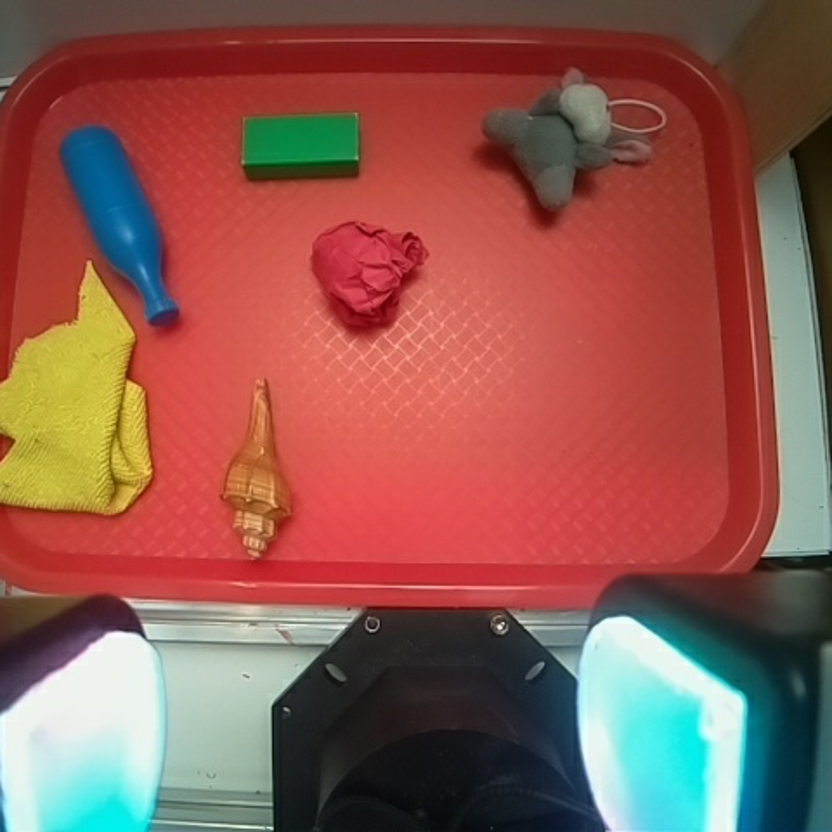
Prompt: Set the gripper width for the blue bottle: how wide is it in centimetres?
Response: 3.4 centimeters

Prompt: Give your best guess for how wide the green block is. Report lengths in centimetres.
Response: 3.5 centimeters

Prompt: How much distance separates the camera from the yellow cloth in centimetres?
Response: 29.6 centimeters

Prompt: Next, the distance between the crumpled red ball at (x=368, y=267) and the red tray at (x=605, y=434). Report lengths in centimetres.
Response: 15.2 centimeters

